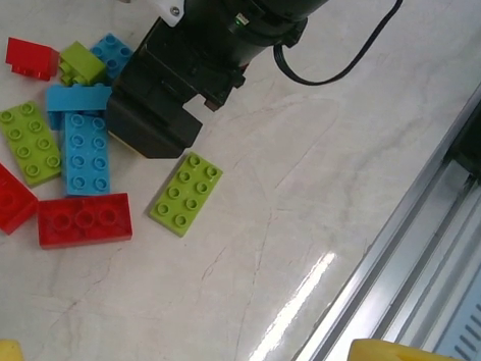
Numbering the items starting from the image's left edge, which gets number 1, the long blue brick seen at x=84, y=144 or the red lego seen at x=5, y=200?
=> The red lego
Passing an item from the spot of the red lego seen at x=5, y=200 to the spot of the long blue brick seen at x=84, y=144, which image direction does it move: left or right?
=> Right
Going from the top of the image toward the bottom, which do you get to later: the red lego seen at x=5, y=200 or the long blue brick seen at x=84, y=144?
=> The red lego
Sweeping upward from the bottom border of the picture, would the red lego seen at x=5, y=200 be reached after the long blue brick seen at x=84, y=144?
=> No
